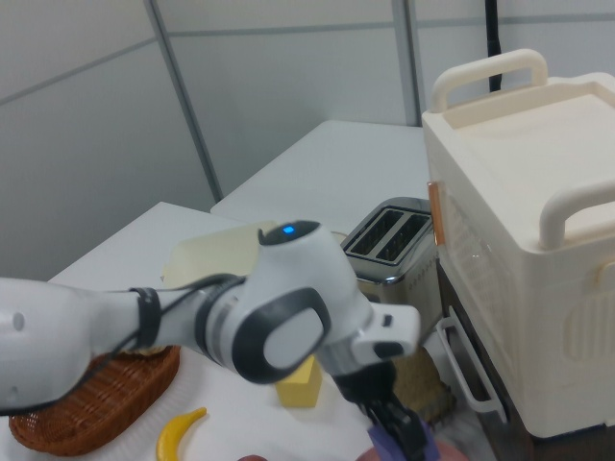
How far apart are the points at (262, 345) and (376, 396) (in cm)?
18.8
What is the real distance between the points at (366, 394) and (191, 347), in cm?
20.9
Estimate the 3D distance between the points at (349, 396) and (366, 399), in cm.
2.1
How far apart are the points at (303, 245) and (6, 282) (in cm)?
27.2
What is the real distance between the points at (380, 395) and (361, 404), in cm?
2.5
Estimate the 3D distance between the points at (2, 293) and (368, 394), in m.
0.408
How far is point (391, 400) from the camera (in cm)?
69.1
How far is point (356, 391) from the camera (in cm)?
67.9
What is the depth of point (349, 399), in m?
0.694
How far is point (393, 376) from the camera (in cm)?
69.4
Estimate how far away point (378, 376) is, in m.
0.676
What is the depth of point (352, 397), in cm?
68.7
